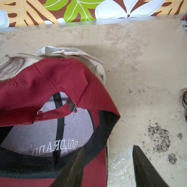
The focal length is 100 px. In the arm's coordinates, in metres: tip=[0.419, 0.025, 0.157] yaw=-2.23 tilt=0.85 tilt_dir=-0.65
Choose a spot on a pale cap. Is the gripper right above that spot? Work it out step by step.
Pale cap: pixel (7, 70)
Going straight down, the gripper lands at: (108, 144)
Gap right in the picture ~ -0.154 m
Gap up in the picture ~ 0.099 m
Picture right, in the arm's axes = (cos(yaw), sin(yaw)) = (cos(-2.23), sin(-2.23)) = (-0.612, -0.790)
Picture up, in the arm's axes = (-sin(yaw), cos(yaw)) = (0.790, -0.612)
Move = gap right * picture right + gap up * picture up = -0.154 * (-0.612, -0.790) + 0.099 * (0.790, -0.612) = (0.172, 0.061) m
Target = tip + move = (0.419, 0.025) + (0.172, 0.061) = (0.591, 0.086) m
Distance to move = sqrt(0.172**2 + 0.061**2) = 0.182 m
Lined up (within 0.02 m)? 0.182 >= 0.02, so no
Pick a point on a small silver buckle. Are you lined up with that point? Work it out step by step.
Small silver buckle: pixel (71, 103)
Going straight down, the gripper lands at: (108, 144)
Gap right in the picture ~ -0.054 m
Gap up in the picture ~ 0.055 m
Picture right, in the arm's axes = (cos(yaw), sin(yaw)) = (cos(-2.23), sin(-2.23)) = (-0.612, -0.790)
Picture up, in the arm's axes = (-sin(yaw), cos(yaw)) = (0.790, -0.612)
Move = gap right * picture right + gap up * picture up = -0.054 * (-0.612, -0.790) + 0.055 * (0.790, -0.612) = (0.076, 0.009) m
Target = tip + move = (0.419, 0.025) + (0.076, 0.009) = (0.495, 0.034) m
Distance to move = sqrt(0.076**2 + 0.009**2) = 0.077 m
Lined up (within 0.02 m)? 0.077 >= 0.02, so no
